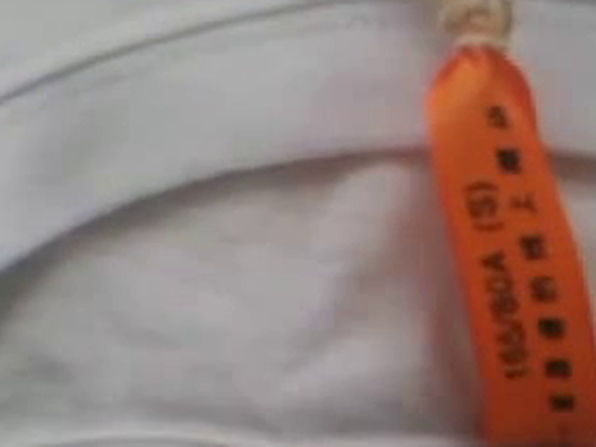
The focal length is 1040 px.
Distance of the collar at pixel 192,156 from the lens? 12.6 centimetres
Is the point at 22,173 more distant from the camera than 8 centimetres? yes
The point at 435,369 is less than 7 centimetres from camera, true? no
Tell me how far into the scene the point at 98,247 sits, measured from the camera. 13.0 centimetres
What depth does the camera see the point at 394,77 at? 12.3 centimetres
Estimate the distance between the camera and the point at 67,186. 12.9 centimetres
